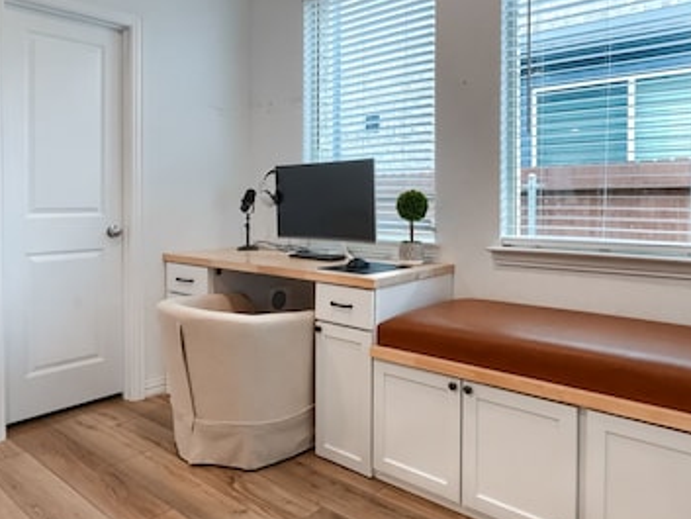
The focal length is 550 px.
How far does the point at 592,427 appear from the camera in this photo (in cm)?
174

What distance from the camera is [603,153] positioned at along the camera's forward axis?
229 cm

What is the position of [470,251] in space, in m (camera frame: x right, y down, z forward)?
(0.60, -0.05, 2.65)

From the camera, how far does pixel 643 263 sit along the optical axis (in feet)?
7.19

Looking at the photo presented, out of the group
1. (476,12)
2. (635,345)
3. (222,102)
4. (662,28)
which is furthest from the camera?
(222,102)

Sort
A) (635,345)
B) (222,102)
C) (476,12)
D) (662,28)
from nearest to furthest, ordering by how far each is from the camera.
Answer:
(635,345), (662,28), (476,12), (222,102)

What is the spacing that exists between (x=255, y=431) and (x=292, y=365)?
0.31 meters

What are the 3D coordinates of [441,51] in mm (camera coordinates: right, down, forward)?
(482, -1051, 2678)

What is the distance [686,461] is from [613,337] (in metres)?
0.42

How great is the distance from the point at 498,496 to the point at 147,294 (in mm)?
2129

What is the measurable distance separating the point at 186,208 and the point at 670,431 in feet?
8.76

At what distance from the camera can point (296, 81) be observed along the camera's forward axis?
11.0 ft

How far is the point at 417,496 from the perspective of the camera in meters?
2.21

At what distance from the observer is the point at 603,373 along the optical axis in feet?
5.59

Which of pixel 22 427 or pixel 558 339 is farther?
pixel 22 427

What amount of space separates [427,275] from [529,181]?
638 mm

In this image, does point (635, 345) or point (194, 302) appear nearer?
point (635, 345)

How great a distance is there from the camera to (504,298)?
2.57 metres

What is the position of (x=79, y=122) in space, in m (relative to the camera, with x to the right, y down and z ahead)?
(-1.43, -0.74, 2.84)

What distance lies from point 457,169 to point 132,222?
5.94 feet

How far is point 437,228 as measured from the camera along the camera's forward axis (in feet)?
9.07

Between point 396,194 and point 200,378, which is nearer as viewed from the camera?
point 200,378

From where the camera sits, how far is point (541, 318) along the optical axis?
217 cm
